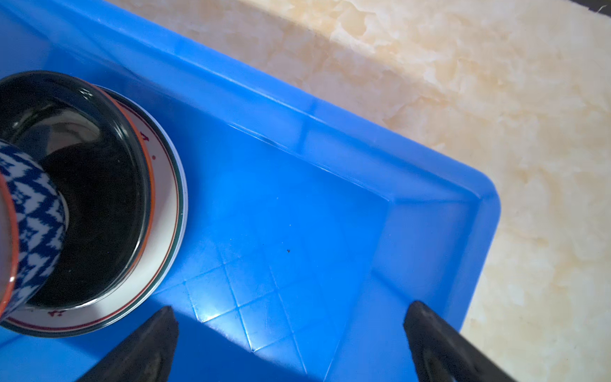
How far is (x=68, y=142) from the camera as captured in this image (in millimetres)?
155

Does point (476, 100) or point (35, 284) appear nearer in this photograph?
point (35, 284)

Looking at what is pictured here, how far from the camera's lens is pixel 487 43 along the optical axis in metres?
0.23

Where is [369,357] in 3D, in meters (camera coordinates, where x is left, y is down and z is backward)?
(-0.042, 0.103, -0.165)

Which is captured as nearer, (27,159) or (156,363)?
(156,363)

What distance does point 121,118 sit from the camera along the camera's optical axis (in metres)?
0.15

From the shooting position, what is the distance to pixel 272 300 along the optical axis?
0.21 metres

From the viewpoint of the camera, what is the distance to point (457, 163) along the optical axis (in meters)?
0.12

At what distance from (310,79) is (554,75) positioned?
236mm

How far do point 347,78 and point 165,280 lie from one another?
0.772ft

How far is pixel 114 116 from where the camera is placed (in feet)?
0.49

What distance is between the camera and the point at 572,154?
0.24m

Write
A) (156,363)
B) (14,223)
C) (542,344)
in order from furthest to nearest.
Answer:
(542,344)
(14,223)
(156,363)

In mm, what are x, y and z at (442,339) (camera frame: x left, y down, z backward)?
(-42, 43, -78)

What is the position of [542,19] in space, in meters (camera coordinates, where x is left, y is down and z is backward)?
(-0.231, -0.157, -0.240)

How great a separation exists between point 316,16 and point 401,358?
26.1 centimetres

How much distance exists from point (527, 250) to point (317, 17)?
0.28m

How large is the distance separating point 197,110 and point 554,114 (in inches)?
13.22

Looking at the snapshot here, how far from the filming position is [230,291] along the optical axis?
20.5cm

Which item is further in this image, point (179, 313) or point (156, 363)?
point (179, 313)

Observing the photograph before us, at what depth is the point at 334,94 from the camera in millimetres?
222

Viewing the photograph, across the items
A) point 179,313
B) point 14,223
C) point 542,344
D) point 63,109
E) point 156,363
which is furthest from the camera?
point 542,344
